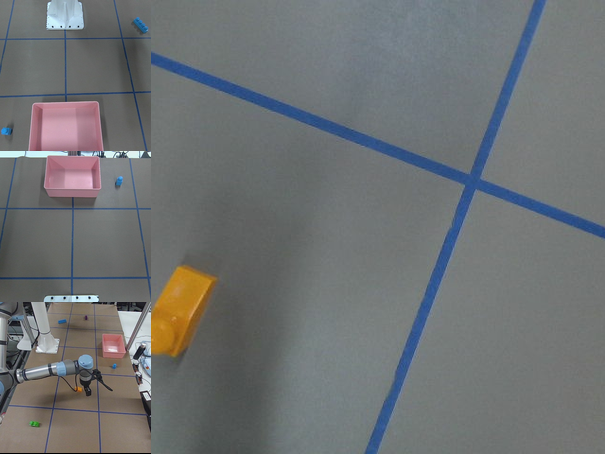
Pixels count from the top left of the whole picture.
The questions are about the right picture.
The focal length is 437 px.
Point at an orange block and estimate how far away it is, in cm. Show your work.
Pixel: (177, 310)
Endpoints: (156, 353), (195, 270)
Apparent size = √((195 - 156)² + (353 - 270)²) = 92 px
True size ≈ 7.1 cm
Depth = focal length · true size / apparent size = 437 · 7.1 / 92 = 33.7 cm
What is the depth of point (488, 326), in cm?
38.9
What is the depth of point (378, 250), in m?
0.389
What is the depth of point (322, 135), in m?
0.391
